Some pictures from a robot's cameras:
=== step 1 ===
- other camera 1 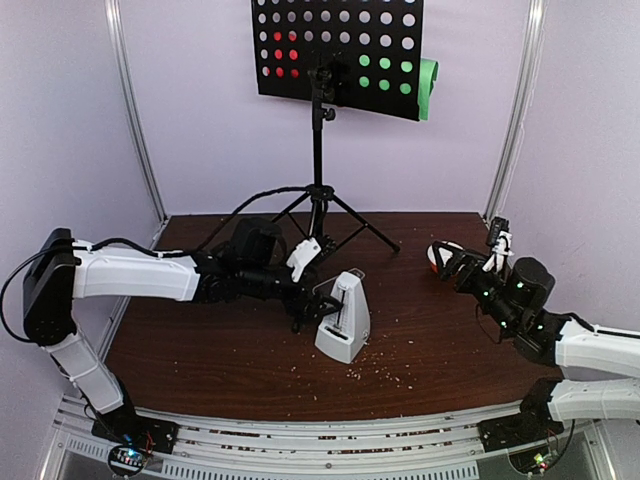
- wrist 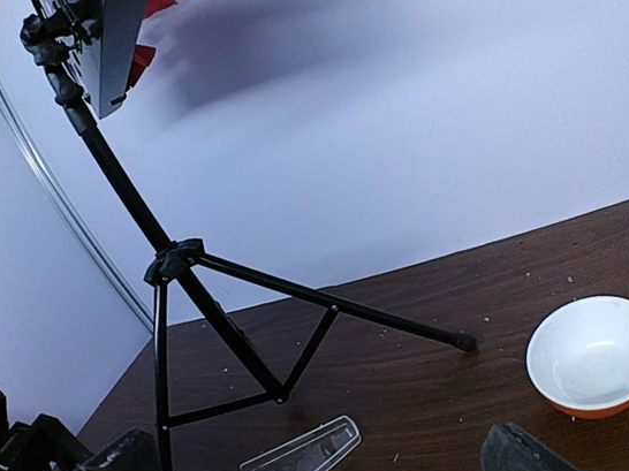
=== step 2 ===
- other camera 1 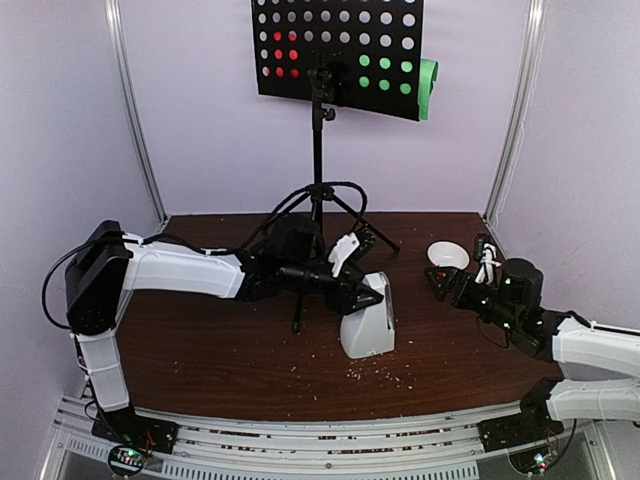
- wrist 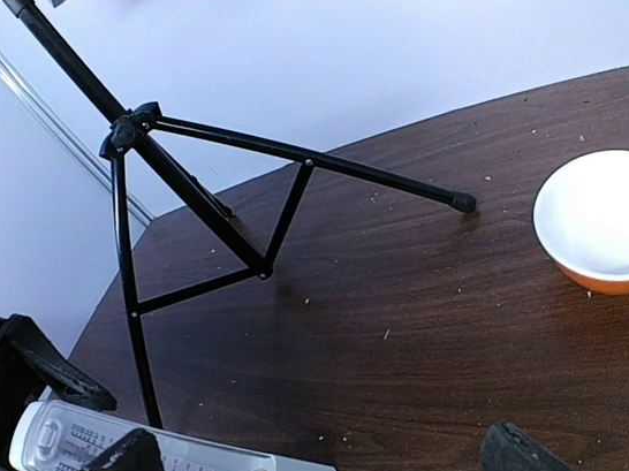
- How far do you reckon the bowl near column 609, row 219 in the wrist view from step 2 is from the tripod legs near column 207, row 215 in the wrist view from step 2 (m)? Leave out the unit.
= 0.359
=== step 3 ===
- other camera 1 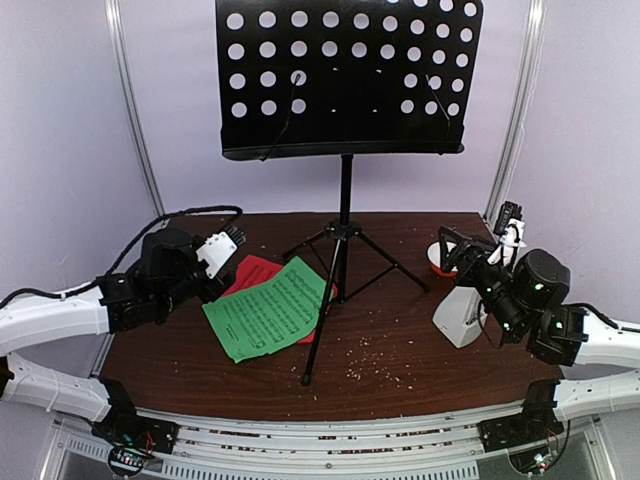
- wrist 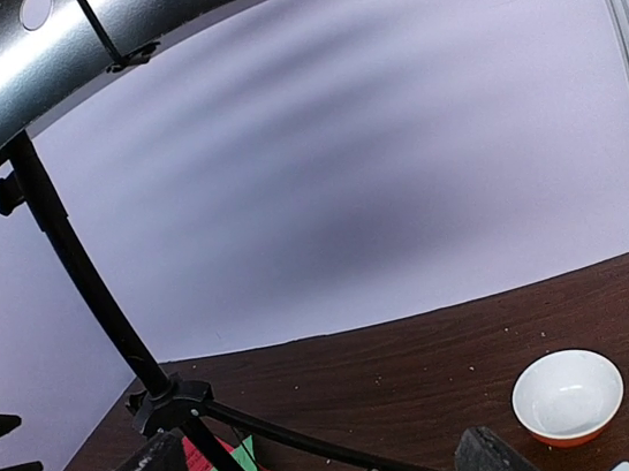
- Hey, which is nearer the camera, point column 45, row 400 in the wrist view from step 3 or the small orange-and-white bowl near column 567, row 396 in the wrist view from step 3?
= small orange-and-white bowl near column 567, row 396 in the wrist view from step 3
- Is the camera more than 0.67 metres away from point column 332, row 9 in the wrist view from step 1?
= No
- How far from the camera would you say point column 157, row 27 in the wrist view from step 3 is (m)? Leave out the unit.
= 0.136
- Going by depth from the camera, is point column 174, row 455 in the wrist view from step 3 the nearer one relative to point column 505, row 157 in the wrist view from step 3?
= Yes
